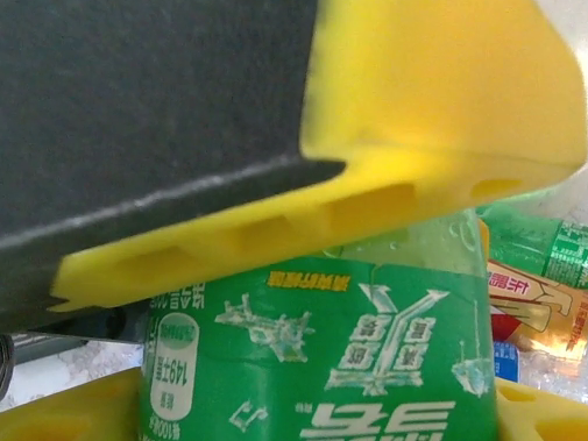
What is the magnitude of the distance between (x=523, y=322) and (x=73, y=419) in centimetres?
26.8

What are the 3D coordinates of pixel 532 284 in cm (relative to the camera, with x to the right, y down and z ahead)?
(15.0, 4.0, 28.2)

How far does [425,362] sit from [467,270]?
16 millimetres

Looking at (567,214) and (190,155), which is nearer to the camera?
(190,155)

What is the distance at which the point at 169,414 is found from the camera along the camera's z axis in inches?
2.41

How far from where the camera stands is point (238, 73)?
0.035 metres

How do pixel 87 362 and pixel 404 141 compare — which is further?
pixel 87 362

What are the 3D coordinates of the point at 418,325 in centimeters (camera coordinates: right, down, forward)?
(1.7, 1.4, 6.1)

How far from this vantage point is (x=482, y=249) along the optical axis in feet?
0.243

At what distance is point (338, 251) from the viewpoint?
61 millimetres

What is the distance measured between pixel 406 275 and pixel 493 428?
1.09 inches

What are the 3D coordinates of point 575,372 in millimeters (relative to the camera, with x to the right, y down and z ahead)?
(162, 88, 257)

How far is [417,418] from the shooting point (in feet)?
0.197

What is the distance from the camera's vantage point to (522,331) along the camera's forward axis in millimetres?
273

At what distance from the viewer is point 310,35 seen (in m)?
0.035

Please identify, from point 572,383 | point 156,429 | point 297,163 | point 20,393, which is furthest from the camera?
point 20,393

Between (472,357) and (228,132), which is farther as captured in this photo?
(472,357)

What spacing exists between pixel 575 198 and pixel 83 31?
1.501ft

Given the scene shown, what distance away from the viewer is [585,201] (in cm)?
41.8

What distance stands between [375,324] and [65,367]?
1.304 feet

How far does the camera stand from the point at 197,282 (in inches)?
2.42

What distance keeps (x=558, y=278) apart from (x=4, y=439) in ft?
1.057

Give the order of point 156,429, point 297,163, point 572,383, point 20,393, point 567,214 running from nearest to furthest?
point 297,163 < point 156,429 < point 572,383 < point 20,393 < point 567,214
